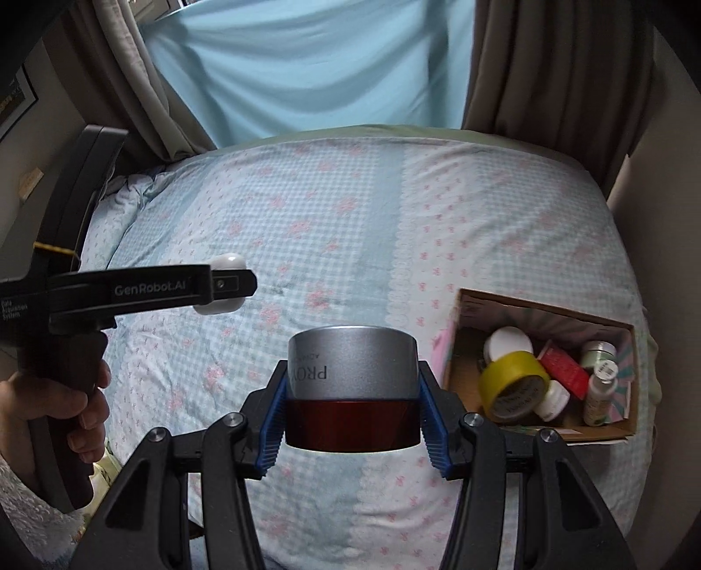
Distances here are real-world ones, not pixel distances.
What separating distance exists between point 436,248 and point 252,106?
3.180 feet

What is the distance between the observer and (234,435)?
69mm

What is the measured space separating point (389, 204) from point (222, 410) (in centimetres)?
48.8

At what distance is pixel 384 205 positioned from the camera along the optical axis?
20.22 inches

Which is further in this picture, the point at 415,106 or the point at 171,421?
the point at 415,106

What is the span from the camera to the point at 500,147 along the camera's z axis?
0.532 m

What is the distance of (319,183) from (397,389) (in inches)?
22.54

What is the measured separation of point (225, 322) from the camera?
461 millimetres

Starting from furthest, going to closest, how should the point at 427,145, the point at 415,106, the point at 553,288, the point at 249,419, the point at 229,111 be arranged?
the point at 229,111, the point at 415,106, the point at 427,145, the point at 553,288, the point at 249,419

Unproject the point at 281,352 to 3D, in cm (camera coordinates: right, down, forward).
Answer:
(-10.9, 8.9, 41.9)

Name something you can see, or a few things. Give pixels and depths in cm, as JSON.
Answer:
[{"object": "pale blue drape", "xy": [307, 66], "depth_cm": 68.5}]

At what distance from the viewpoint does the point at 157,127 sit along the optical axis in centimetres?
69.7

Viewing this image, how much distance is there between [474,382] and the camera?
0.337 m

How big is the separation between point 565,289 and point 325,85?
961 mm

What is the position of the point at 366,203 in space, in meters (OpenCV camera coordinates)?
(0.035, -0.189, 0.523)

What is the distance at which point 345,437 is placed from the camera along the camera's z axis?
83 millimetres

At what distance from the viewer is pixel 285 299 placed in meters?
0.460
